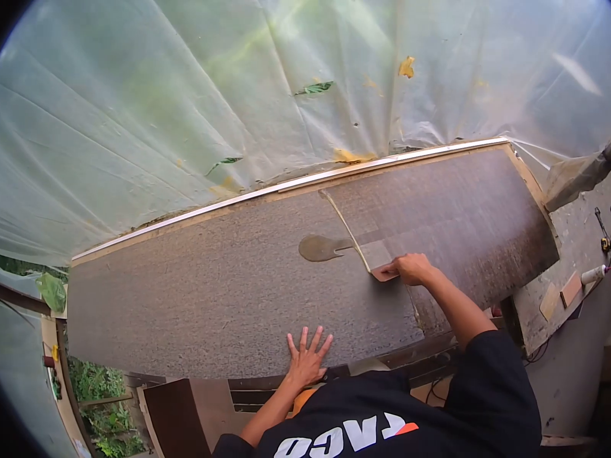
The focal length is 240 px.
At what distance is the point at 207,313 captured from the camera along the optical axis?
663 mm

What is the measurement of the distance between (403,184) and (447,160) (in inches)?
8.77

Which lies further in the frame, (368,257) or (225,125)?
(368,257)

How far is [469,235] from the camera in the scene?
60.9cm

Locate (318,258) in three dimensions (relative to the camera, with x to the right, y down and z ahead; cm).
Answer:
(3.8, 8.5, 68.2)

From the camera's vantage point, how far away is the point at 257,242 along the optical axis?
0.73 meters

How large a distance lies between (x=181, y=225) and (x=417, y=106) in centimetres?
91.6

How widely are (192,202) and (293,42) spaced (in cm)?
65.5

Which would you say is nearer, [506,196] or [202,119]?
[202,119]

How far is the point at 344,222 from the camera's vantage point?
713 mm

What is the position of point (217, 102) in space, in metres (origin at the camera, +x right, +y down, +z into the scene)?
(-0.180, -0.250, 0.399)

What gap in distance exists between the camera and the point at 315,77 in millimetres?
408

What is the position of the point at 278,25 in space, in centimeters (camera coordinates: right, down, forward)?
(-5.0, -32.7, 27.1)

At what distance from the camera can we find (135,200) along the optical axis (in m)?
0.69

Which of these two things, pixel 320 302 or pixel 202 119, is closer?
pixel 202 119

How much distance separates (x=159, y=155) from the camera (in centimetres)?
49.0

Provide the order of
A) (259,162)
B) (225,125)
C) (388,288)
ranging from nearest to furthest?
(225,125)
(388,288)
(259,162)

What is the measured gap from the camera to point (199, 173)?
63.2 cm

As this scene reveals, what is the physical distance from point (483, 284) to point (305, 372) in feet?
1.87

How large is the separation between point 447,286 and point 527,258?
1.587 feet

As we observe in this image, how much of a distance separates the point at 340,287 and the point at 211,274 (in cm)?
41.5

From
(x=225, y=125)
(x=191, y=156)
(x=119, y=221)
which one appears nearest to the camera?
(x=225, y=125)

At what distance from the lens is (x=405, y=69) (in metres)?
0.43
